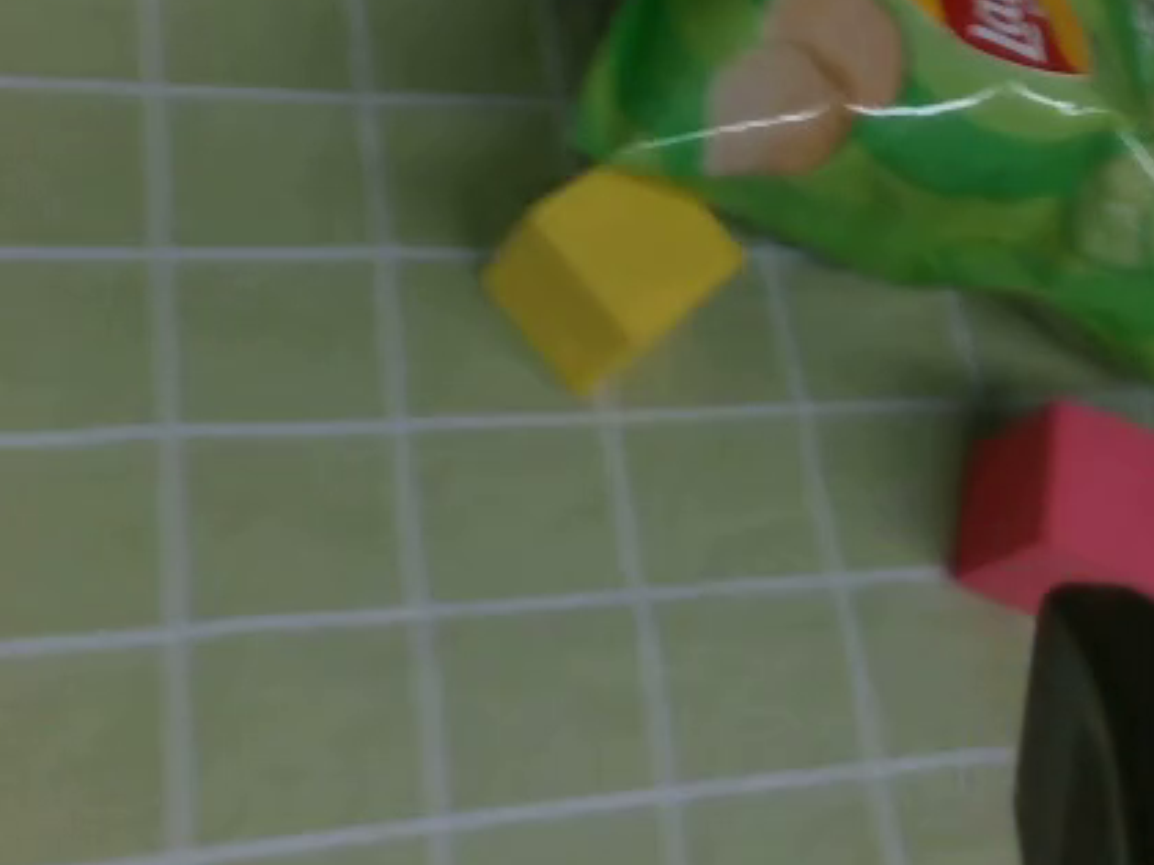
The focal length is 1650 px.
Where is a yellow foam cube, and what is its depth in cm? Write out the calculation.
Pixel: (616, 256)
Endpoints: (526, 333), (687, 195)
Size in the image = sqrt((687 - 526)^2 + (333 - 195)^2) = 212 px
Actual size: about 4.7 cm
Depth = focal length * actual size / size in the image = 1650 * 4.7 / 212 = 36.6 cm
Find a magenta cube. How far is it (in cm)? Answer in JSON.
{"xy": [1081, 495], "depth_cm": 36.0}
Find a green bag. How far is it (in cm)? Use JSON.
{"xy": [855, 50], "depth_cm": 34.0}
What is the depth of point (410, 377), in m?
0.359
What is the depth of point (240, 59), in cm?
38.2
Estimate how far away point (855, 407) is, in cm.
39.4
